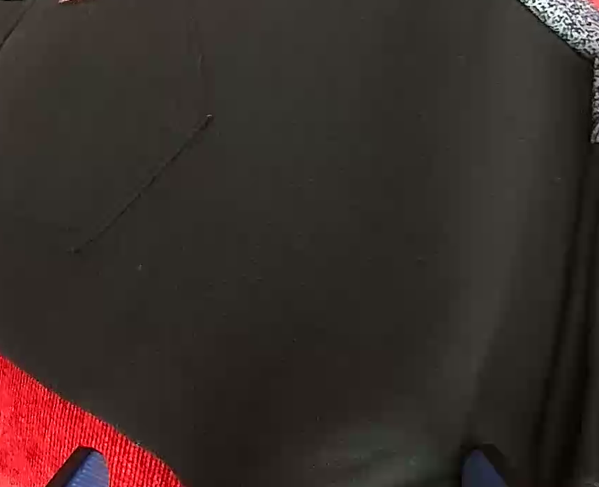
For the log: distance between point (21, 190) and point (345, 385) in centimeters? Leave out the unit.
14

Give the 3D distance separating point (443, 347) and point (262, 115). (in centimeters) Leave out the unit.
9

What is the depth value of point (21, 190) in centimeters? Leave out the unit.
14

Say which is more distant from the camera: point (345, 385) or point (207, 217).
point (207, 217)

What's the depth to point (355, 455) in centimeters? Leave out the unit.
10

